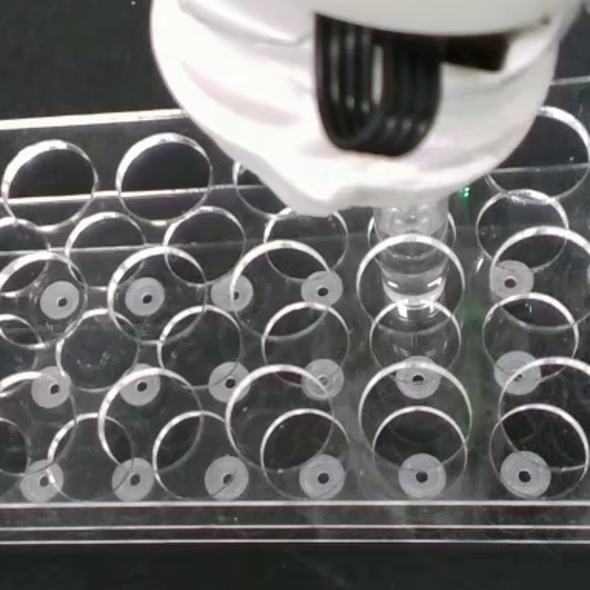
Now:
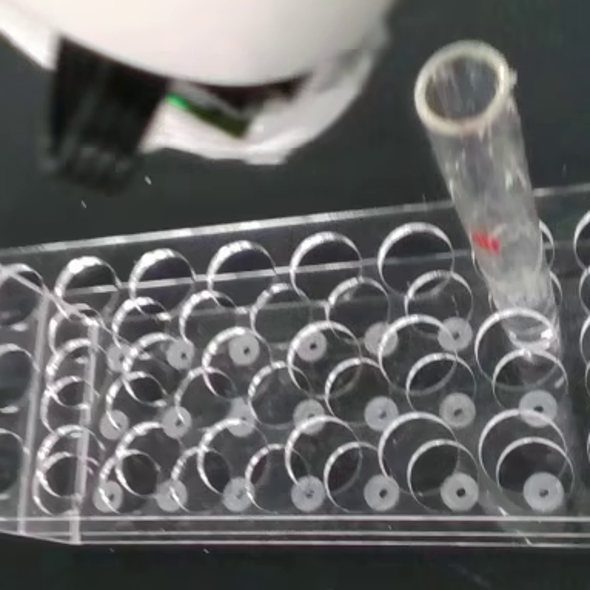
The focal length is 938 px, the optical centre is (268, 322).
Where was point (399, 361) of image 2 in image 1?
[254, 311]
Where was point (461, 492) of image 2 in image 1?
[324, 477]
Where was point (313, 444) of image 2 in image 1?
[143, 418]
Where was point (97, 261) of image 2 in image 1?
out of view
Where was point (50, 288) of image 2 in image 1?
out of view
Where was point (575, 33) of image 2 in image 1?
out of view
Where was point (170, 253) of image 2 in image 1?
out of view
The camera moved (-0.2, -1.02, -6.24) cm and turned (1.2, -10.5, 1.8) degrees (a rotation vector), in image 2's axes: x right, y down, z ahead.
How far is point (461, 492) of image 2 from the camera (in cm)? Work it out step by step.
Same point in image 1: (324, 477)
Lens distortion: small
With the camera's turn undone = (324, 477) rotated by (-1.2, 10.5, -1.8) degrees = (506, 497)
Disparity in x = 506 - 461 = 45 px
Pixels from centre = 506 - 268 = 238 px
Depth = (focal length · move right - pixels from centre · move ahead) / disparity = (938 · (-0.2) - 238 · (-6.24)) / 45 = (-187.6 - (-1485.12)) / 45 = 1297.52 / 45 = 28.8 cm
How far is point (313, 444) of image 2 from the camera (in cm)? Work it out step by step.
Same point in image 1: (143, 418)
Lens distortion: small
With the camera's turn undone = (143, 418) rotated by (-1.2, 10.5, -1.8) degrees = (319, 438)
Disparity in x = 319 - 313 = 6 px, too small to triangulate
Depth ≈ 30.3 cm
